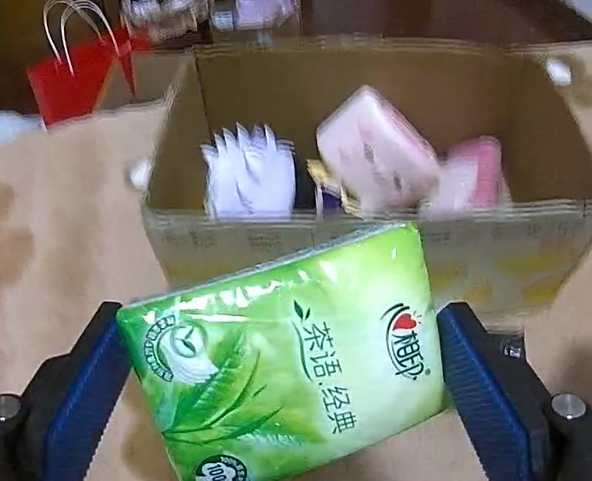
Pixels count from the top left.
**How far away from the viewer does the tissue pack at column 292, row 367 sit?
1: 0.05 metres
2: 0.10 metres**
2

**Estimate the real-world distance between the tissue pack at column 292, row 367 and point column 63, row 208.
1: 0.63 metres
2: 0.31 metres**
2

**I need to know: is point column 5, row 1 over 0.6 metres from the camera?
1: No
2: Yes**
2

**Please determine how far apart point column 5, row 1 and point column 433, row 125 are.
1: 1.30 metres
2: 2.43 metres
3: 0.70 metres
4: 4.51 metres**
1

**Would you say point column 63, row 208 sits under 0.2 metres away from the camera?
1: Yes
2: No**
2

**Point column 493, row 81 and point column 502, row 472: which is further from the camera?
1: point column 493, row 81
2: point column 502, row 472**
1

